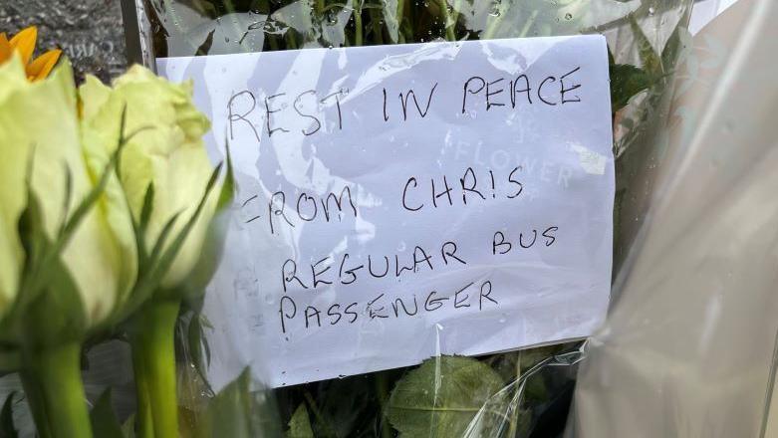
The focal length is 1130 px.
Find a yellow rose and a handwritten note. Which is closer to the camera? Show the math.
Yellow rose: at (155, 155), depth ≈ 28.9 cm
Handwritten note: at (406, 203), depth ≈ 38.3 cm
Compare the depths: 28.9 < 38.3
Answer: yellow rose
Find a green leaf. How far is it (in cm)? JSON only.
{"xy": [646, 50], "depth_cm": 40.6}
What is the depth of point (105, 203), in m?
0.279
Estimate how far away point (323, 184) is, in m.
0.372
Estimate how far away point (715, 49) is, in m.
0.402
